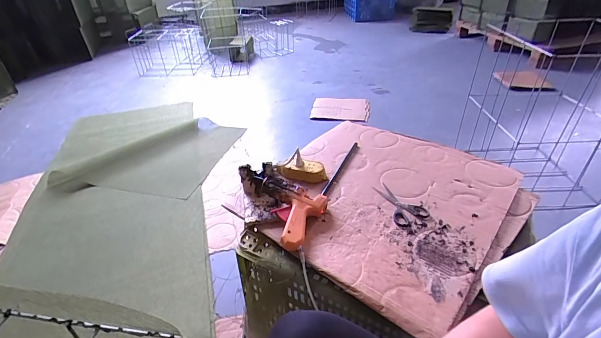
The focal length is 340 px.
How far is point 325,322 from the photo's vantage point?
446 mm

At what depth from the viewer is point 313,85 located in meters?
2.185

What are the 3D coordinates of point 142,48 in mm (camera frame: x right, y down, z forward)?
(-1186, -903, 2524)

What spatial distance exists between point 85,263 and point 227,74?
5.342 ft

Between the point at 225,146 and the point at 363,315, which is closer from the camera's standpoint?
the point at 363,315

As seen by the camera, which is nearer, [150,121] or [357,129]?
[357,129]

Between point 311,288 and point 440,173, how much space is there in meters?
0.448

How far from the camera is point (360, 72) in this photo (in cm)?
235.9

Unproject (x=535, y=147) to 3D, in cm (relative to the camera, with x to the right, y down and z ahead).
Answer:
(107.6, -9.9, 154.1)

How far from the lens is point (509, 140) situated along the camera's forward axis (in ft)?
4.839

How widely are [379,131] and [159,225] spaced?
0.846 meters

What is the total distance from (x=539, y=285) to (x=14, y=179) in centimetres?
191.2

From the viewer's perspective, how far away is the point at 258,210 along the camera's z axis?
781 mm

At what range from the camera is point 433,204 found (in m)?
0.776

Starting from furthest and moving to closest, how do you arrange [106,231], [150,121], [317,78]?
[317,78] > [150,121] > [106,231]

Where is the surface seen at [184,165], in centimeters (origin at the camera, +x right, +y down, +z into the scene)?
(-53.0, -1.8, 153.5)

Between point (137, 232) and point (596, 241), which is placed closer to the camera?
point (596, 241)

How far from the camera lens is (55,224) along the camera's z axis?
49.31 inches

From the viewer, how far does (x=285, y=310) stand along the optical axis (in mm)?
768

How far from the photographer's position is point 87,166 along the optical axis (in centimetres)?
141.7

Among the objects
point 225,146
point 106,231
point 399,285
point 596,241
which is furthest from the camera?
point 225,146

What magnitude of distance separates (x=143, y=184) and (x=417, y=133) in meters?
1.417

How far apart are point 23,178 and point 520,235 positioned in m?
1.891
